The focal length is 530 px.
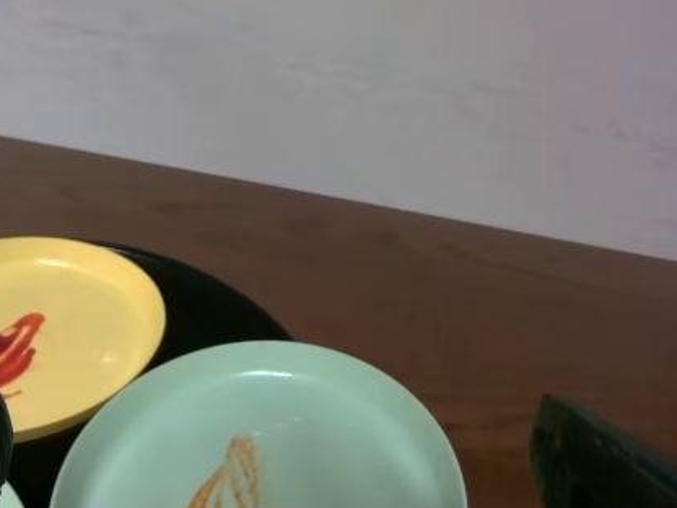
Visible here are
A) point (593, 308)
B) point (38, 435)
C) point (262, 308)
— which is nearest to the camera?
point (38, 435)

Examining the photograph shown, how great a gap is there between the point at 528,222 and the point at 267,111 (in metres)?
0.33

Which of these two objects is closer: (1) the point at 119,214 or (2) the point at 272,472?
(2) the point at 272,472

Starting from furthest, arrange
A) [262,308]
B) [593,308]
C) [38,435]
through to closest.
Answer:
[593,308] → [262,308] → [38,435]

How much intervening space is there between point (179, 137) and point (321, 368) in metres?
0.37

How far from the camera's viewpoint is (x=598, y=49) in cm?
56.0

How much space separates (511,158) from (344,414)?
0.41 metres

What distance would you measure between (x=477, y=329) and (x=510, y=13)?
314mm

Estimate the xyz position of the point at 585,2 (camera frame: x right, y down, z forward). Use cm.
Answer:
(23.4, -24.2, 53.7)

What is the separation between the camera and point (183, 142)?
58.0cm

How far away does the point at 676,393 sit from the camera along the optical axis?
0.43m

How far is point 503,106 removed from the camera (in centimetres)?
58.4

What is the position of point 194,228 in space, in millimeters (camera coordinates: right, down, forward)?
(-134, -23, 479)

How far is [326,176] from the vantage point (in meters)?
0.61

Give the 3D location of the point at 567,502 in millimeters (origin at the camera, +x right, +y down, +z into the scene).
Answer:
(36, 40, 92)

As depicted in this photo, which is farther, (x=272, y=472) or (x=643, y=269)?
(x=643, y=269)

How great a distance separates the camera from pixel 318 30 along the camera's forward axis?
0.53 metres

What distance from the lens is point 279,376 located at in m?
0.31

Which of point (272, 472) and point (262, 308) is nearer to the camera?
point (272, 472)

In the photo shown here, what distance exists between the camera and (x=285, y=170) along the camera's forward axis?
604 millimetres

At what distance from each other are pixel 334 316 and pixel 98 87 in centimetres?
37.2

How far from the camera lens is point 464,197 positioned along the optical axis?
2.076 ft

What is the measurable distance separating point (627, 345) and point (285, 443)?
333mm
